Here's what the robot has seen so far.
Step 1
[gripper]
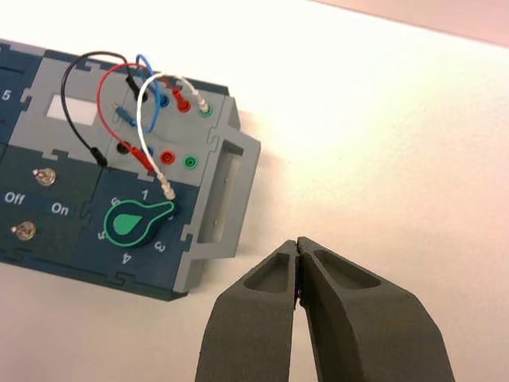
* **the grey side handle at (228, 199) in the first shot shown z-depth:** 357 millimeters
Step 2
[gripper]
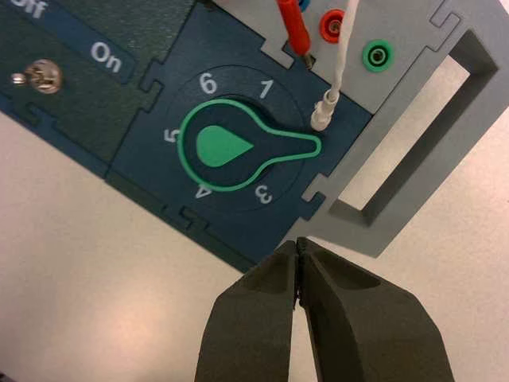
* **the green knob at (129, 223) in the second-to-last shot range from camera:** 306 millimeters
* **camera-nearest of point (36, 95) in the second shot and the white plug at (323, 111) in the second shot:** The white plug at (323, 111) in the second shot
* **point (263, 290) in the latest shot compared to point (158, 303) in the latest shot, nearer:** Point (263, 290) in the latest shot
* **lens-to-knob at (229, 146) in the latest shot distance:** 152 millimeters
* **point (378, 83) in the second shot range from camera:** 152 millimeters
